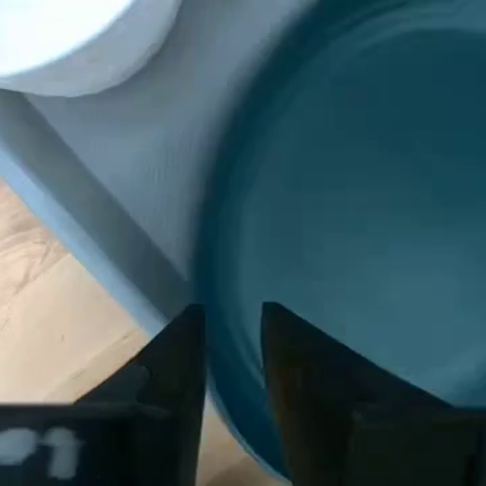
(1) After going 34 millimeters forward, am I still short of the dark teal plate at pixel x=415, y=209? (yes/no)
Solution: yes
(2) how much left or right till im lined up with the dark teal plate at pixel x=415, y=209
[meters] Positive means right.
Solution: 0.074
